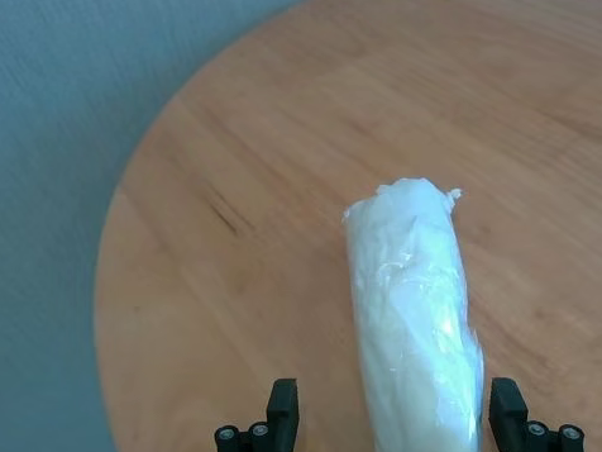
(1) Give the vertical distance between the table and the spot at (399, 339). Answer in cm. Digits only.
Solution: 4.4
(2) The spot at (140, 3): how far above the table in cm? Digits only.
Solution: 2.6
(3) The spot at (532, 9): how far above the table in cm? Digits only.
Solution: 0.0
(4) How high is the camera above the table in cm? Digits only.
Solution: 19.1
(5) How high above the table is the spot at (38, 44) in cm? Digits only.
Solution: 1.5
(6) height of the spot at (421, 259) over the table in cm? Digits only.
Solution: 4.5
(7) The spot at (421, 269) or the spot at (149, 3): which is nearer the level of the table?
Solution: spot at (149, 3)
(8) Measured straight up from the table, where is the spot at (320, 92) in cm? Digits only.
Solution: 0.0
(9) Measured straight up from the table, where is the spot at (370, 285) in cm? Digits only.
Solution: 4.2
